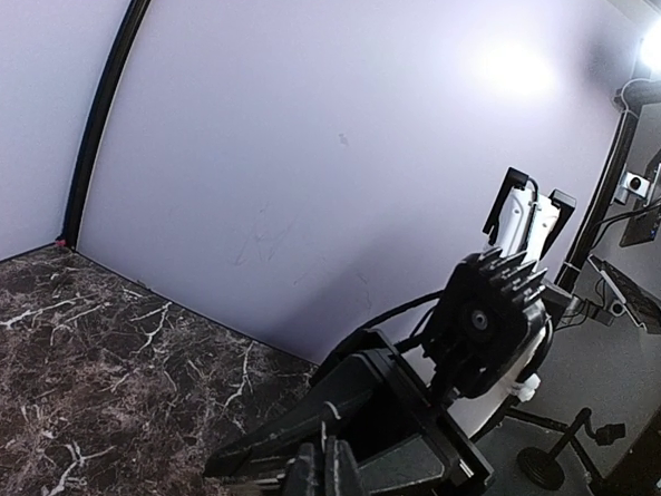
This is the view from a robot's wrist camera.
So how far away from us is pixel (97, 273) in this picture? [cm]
64.1 cm
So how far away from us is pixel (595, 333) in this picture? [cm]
87.3 cm
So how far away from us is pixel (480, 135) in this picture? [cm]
64.0 cm
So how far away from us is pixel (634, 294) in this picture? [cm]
60.9 cm
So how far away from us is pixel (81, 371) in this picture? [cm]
40.5 cm
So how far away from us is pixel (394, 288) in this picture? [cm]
71.4 cm
